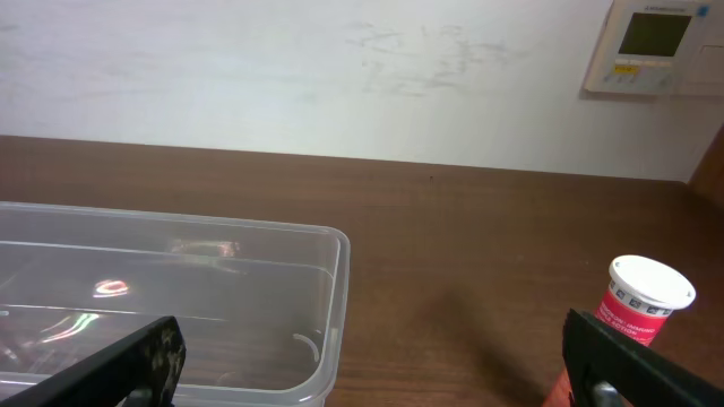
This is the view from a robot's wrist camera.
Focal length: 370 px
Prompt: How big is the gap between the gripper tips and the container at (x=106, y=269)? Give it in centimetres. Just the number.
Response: 27.8

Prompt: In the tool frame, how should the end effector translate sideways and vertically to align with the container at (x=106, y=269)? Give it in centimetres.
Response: left 20.0, down 9.7

